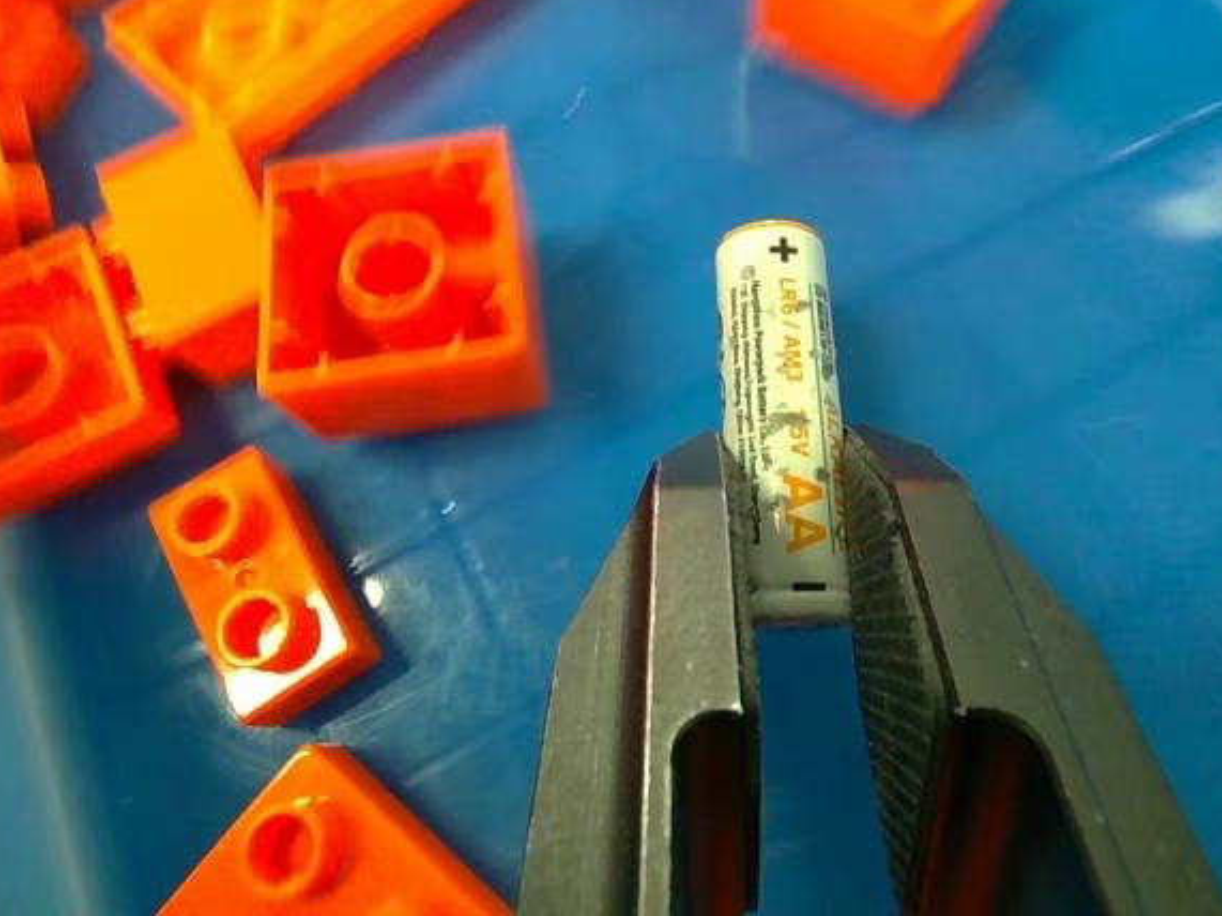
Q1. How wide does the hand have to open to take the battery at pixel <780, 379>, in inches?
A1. 0.5 inches

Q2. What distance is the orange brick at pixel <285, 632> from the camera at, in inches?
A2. 4.0 inches

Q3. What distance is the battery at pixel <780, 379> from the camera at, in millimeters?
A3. 101 millimeters

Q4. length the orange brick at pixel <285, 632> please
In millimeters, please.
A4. 33 millimeters

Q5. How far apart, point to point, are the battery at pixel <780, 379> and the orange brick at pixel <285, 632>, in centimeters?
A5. 6.7 centimeters

